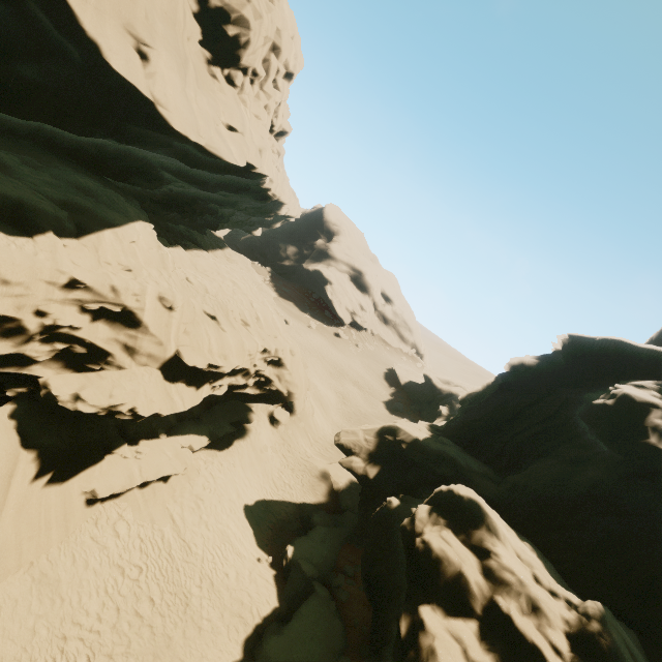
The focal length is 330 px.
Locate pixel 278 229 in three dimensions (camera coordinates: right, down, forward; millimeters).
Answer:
(-12191, -23779, 77250)

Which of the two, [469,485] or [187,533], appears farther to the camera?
[469,485]

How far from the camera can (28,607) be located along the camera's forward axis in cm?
934

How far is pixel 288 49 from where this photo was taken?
16.1 meters

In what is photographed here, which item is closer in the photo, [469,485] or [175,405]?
[175,405]

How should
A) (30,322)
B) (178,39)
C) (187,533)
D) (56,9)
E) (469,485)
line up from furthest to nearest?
(469,485) > (187,533) > (178,39) > (30,322) > (56,9)

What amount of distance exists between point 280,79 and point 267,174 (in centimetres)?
627

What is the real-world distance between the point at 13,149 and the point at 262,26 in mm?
12078

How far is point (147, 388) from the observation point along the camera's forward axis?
1220cm

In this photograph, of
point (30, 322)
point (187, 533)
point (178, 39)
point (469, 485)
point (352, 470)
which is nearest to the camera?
point (30, 322)

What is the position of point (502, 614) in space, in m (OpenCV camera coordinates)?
(4.45, 7.39, 8.61)

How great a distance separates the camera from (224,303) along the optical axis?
59.6ft

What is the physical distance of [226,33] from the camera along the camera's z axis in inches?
539

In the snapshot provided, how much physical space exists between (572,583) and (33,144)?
28.1m

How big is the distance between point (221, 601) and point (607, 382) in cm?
2065

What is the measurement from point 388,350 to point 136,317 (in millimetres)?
58083

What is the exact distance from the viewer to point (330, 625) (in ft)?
42.3

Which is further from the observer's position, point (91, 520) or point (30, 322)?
point (91, 520)

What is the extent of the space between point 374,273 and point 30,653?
2680 inches

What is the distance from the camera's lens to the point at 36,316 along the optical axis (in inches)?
402

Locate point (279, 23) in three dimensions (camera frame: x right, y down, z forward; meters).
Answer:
(-2.52, -15.14, 16.28)

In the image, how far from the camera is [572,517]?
486 inches

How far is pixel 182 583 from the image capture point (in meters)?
12.2
